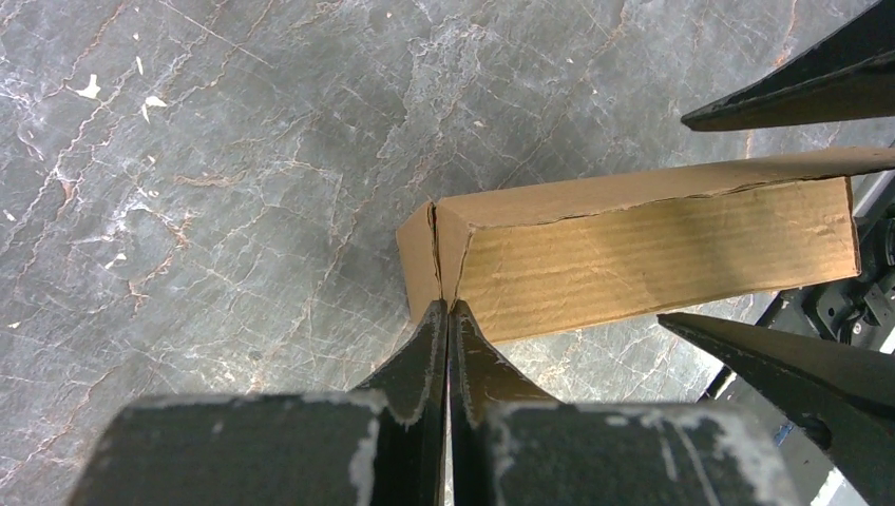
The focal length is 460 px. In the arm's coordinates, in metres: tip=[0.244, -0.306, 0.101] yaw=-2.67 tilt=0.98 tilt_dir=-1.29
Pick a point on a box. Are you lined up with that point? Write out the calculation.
Box: at (567, 255)
Spot straight below the gripper: (402, 302)
Gap right in the image ≈ 0.043 m
Gap up in the image ≈ 0.018 m
Image right, in the arm's axes = (cos(yaw), sin(yaw)) = (cos(-2.67), sin(-2.67)) = (-0.891, -0.454)
Image up, in the arm's axes = (-sin(yaw), cos(yaw)) = (0.454, -0.891)
Move = gap right × image right + gap up × image up = 0.043 × (-0.891, -0.454) + 0.018 × (0.454, -0.891) = (-0.030, -0.036) m
New position = tip + move = (0.244, -0.306) + (-0.030, -0.036) = (0.214, -0.342) m
Distance to move = √((-0.030)² + (-0.036)²) = 0.047 m
Lined up (within 0.02 m)? 0.047 ≥ 0.02, so no
